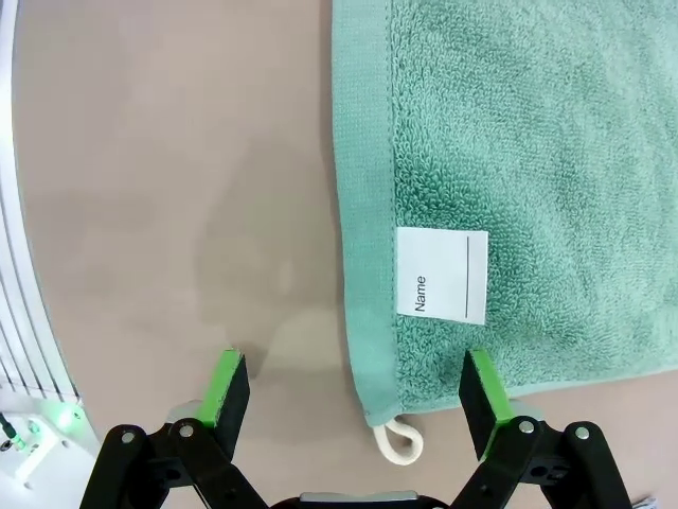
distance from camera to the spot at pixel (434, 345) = 14.3 cm
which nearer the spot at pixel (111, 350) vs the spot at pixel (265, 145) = the spot at pixel (265, 145)
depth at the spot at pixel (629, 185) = 12.7 cm
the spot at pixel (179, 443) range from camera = 8.5 cm
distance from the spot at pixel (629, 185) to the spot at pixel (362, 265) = 11.8 cm
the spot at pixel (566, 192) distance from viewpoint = 12.8 cm
